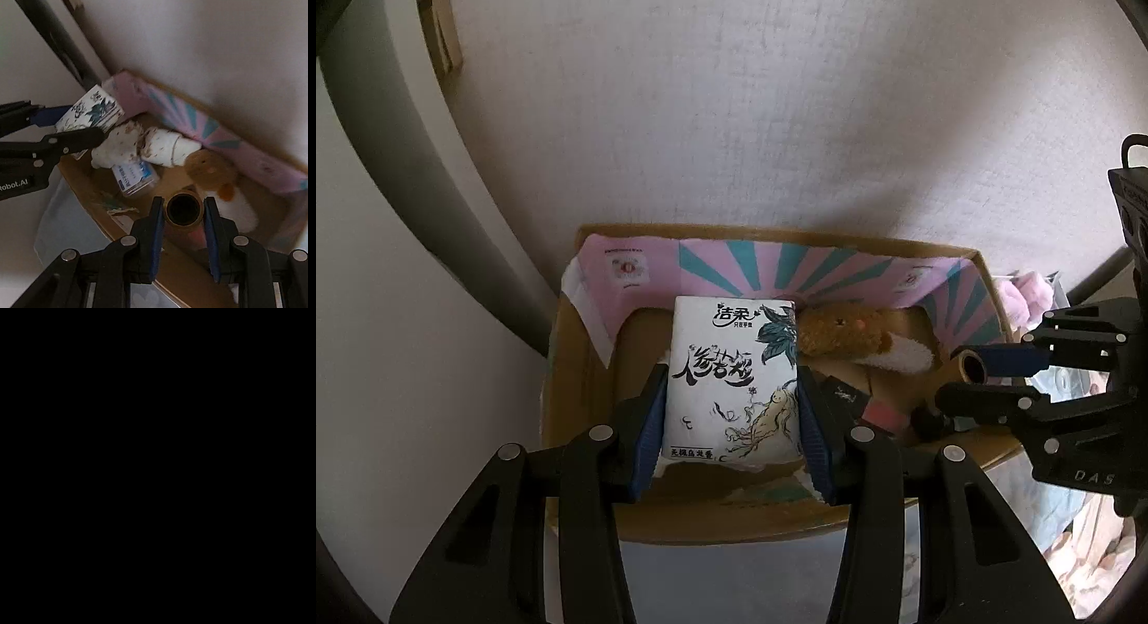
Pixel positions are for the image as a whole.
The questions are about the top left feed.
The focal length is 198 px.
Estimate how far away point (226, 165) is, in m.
0.242
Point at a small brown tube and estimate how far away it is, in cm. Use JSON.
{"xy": [184, 209], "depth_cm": 12.6}
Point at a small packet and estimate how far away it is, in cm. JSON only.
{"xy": [134, 176], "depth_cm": 26.3}
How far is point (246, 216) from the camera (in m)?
0.227
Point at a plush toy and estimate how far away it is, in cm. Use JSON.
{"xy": [214, 178], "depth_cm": 23.6}
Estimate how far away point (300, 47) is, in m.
0.105
